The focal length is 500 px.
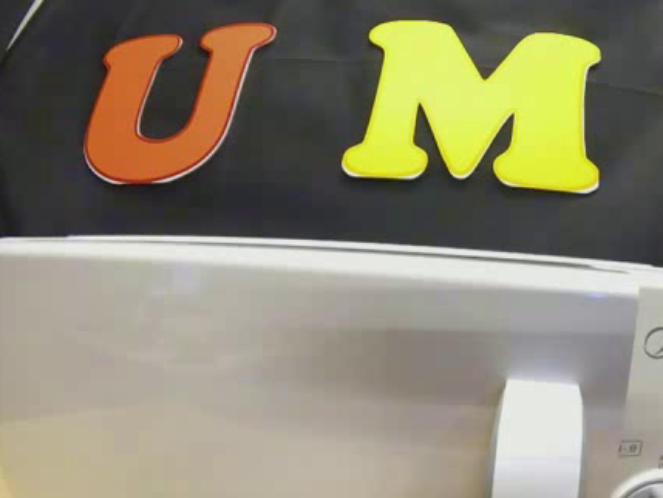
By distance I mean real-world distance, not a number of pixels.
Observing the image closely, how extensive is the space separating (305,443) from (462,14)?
703 mm

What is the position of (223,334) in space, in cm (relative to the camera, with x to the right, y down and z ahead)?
(-3.6, 2.9, 15.4)

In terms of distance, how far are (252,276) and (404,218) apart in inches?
19.27

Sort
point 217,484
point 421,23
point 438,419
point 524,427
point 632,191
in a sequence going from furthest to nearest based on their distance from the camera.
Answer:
1. point 421,23
2. point 632,191
3. point 217,484
4. point 438,419
5. point 524,427

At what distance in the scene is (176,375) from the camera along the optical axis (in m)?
0.161

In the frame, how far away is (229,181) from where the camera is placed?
2.196 ft

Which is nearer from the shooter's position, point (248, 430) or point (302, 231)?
point (248, 430)

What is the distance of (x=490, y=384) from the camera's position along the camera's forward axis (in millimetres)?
127

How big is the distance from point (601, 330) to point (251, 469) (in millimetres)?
123

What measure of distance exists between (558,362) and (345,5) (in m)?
0.726

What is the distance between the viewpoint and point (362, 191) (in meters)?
0.637

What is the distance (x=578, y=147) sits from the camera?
0.584 metres

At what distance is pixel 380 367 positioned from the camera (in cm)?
13.7

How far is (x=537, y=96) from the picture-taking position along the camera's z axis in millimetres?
606

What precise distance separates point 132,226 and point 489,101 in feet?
1.734

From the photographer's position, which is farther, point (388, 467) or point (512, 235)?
point (512, 235)

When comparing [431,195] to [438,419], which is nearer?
[438,419]

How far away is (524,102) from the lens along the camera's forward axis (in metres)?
0.609

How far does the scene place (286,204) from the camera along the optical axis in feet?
2.139

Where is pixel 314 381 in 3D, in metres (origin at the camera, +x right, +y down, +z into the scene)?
(-0.006, 0.043, 0.143)

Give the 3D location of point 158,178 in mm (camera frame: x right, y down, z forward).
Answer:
(-258, -119, 684)

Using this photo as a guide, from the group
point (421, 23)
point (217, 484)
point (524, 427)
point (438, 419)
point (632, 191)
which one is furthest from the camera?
point (421, 23)

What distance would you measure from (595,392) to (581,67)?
0.649 metres
